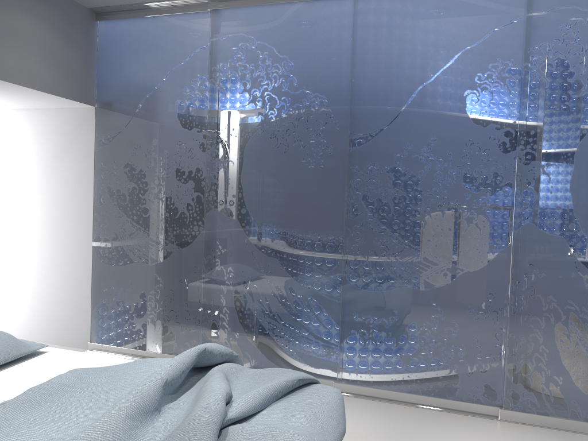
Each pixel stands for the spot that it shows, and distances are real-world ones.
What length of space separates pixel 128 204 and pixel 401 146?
2157 millimetres

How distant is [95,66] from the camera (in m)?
4.11

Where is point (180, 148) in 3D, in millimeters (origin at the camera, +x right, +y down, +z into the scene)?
(-862, -548, 3871)

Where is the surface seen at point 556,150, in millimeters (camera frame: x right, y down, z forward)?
(1542, -411, 2996)

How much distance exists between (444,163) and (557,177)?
2.14 ft

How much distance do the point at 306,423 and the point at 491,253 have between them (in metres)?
1.77

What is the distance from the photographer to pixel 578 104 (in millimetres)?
2953

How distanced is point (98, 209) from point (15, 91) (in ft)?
3.44

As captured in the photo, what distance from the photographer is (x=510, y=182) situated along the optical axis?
10.2ft

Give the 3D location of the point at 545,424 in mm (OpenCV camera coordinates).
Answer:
(1507, 1222, 3048)

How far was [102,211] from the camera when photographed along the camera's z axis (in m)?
4.11

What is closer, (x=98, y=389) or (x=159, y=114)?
(x=98, y=389)

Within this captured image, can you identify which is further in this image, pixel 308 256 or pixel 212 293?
pixel 212 293

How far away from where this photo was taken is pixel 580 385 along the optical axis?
2.99 meters

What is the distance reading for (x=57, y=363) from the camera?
260 centimetres

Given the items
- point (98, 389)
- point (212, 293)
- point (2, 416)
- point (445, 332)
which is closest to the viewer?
point (2, 416)

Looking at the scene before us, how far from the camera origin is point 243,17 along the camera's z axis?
3654mm

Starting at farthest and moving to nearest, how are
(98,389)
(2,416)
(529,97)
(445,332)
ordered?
(445,332)
(529,97)
(98,389)
(2,416)

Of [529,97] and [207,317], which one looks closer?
[529,97]

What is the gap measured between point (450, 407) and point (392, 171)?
155 centimetres

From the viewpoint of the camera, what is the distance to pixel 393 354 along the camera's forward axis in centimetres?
335

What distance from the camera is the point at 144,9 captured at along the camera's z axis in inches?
155

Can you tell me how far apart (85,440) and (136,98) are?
9.61 ft
